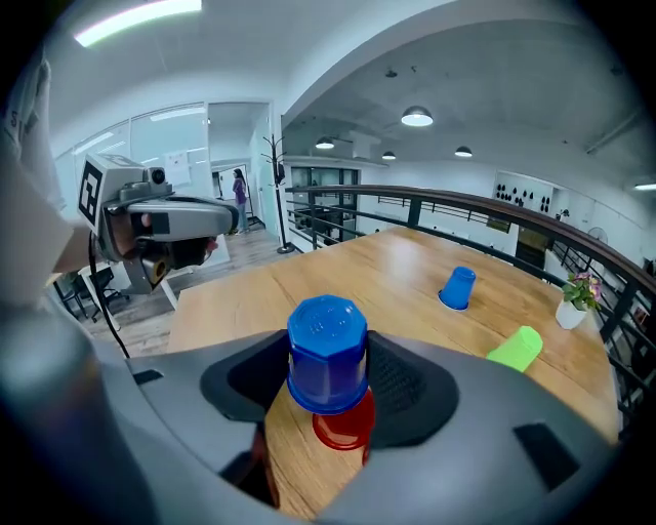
<question>Give the depth of point (287, 122) relative to the camera. A rough figure will do.</question>
<answer>approx. 2.0 m</answer>
<question>Given 0.2 m, is point (456, 299) nearer the camera than that? Write 1 for yes and 0 for no.</question>
<answer>0</answer>
<question>Assess if point (443, 145) is at a larger distance from the camera than point (425, 152). Write 1 for yes and 0 for no.</question>
<answer>0</answer>
